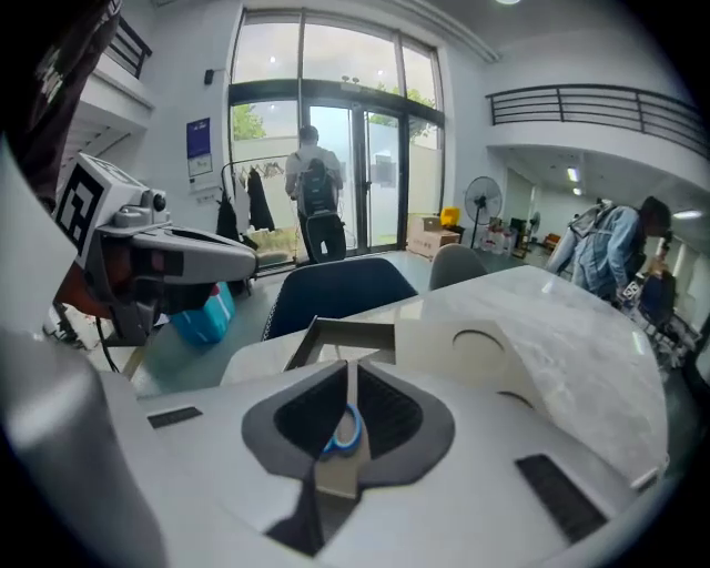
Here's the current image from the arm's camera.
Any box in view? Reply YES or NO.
YES
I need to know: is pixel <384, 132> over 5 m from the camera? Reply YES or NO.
NO
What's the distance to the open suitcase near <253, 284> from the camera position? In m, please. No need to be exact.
This photo doesn't show any open suitcase.
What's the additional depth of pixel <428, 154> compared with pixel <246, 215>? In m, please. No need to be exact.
Just about 1.0 m.
